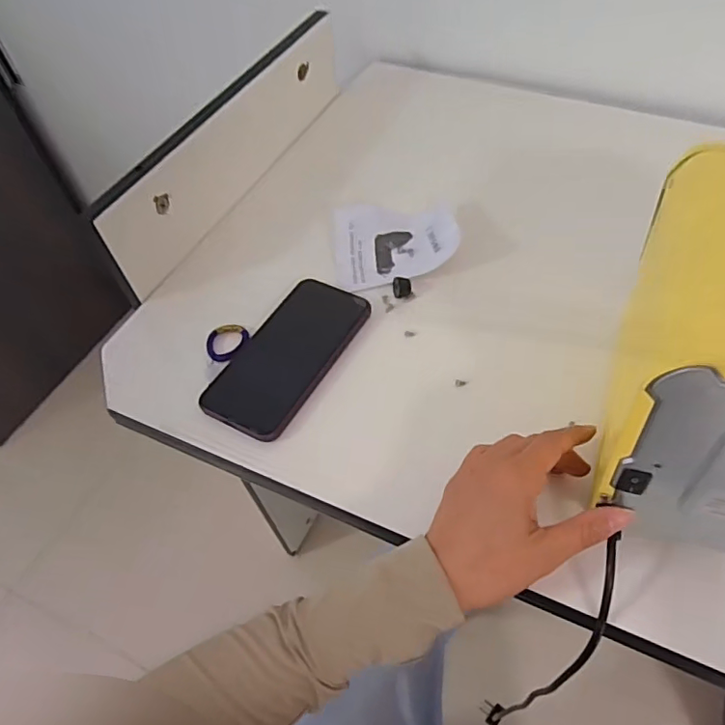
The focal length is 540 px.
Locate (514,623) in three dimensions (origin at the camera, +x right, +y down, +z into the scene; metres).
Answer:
(0.280, 0.480, 0.942)

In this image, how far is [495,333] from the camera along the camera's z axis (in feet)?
1.545

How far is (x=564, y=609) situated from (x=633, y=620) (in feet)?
0.138

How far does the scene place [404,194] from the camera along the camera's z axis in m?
0.618

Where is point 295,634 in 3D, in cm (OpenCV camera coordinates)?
(-3.8, 15.5, 29.6)

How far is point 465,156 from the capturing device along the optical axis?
649 mm

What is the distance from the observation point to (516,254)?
0.513m

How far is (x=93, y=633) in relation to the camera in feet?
4.181

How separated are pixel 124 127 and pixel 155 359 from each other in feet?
4.010

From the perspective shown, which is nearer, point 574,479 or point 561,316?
point 574,479

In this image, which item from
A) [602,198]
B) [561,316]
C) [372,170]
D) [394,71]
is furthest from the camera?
[394,71]

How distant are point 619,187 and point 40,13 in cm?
120.6

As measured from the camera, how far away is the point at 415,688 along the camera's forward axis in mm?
517

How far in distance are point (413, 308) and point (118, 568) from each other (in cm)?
118.1

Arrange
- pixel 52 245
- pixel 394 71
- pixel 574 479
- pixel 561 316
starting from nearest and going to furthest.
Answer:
1. pixel 574 479
2. pixel 561 316
3. pixel 394 71
4. pixel 52 245

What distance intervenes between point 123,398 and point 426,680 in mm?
407

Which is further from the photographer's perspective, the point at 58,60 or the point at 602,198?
the point at 58,60

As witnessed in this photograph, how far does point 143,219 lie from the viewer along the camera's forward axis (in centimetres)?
51.2

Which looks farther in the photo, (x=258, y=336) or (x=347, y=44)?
(x=347, y=44)

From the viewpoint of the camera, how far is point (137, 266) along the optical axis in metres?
0.519

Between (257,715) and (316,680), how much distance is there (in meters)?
0.036

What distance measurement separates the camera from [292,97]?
0.658m

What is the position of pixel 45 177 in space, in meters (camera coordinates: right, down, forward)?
(-0.729, -0.422, 1.356)
